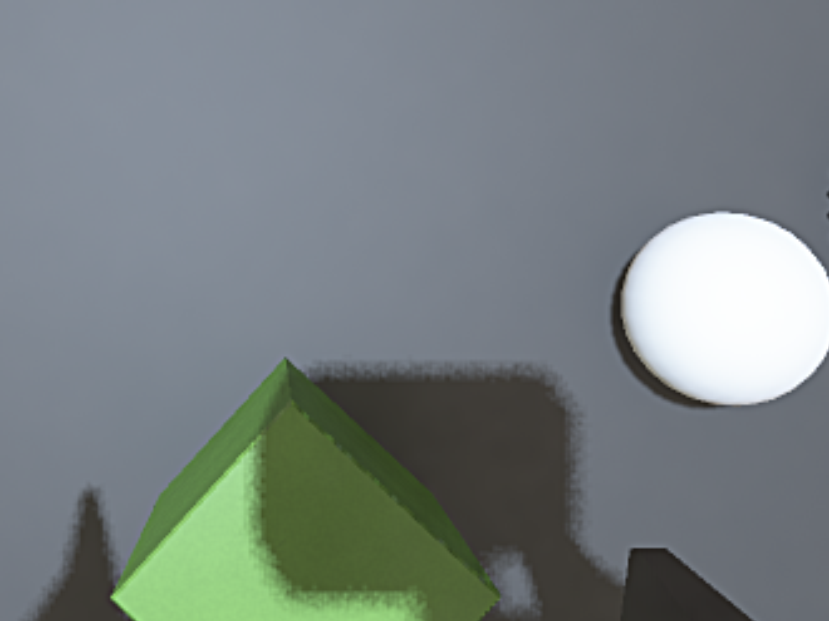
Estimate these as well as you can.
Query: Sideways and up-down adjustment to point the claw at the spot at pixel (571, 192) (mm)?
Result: 81 millimeters to the right; 3 millimeters up
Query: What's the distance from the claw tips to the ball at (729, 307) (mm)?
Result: about 129 millimeters
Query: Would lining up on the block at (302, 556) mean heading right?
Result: yes
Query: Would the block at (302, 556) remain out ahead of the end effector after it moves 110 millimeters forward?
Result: no
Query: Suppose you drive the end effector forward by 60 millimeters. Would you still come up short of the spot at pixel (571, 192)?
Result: yes
